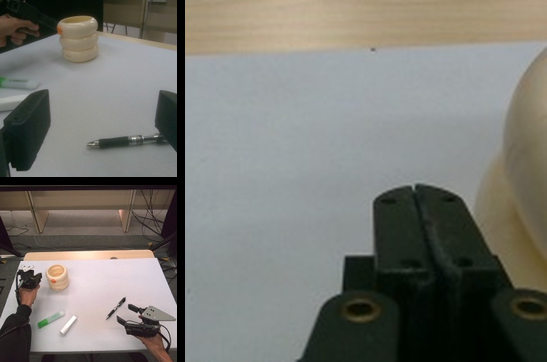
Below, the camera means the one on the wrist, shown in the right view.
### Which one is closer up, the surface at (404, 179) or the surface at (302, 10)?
the surface at (404, 179)

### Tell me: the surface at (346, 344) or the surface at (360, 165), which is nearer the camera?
the surface at (346, 344)

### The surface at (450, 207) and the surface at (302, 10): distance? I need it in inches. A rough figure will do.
11 inches

